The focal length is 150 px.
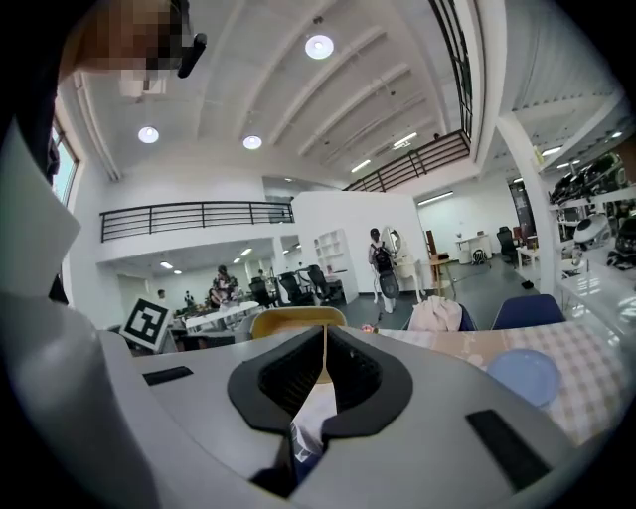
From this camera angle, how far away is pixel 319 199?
171.77 inches

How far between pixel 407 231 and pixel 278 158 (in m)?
5.70

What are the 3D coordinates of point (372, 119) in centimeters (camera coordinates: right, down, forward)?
(201.2, -544.0, 476.7)

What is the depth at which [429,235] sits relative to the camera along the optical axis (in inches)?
142.60

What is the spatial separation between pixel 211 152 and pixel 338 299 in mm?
6332

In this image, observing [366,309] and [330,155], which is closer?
[366,309]

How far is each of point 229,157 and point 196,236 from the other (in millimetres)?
3074

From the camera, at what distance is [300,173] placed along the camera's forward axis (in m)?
6.16

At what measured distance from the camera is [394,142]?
232.83 inches

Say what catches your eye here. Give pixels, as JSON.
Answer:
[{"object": "raised container", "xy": [297, 319]}]

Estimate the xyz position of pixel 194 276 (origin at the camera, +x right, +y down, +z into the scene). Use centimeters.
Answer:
(-593.8, 110.0, 566.1)

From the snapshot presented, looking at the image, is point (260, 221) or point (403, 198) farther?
point (260, 221)

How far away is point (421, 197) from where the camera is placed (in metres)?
4.10

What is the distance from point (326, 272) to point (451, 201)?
459.3 centimetres

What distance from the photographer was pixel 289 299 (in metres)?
3.63

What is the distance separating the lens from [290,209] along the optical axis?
5.65 meters

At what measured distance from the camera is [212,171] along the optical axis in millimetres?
3840

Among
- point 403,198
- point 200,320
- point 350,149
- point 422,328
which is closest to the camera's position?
point 422,328
